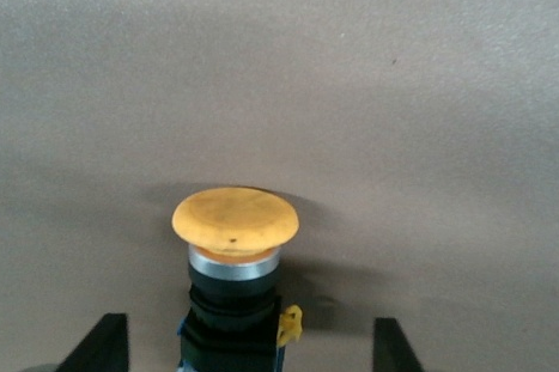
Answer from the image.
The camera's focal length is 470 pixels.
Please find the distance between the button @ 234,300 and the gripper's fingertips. 3.1 centimetres
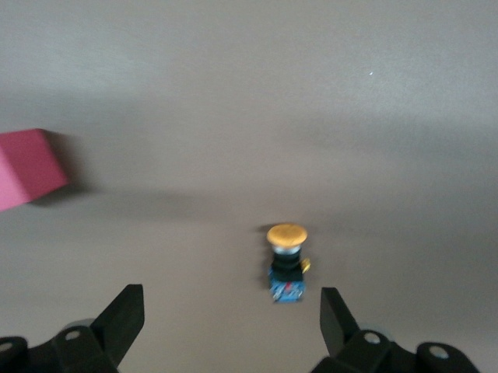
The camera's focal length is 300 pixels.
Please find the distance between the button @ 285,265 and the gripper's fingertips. 15.1 centimetres
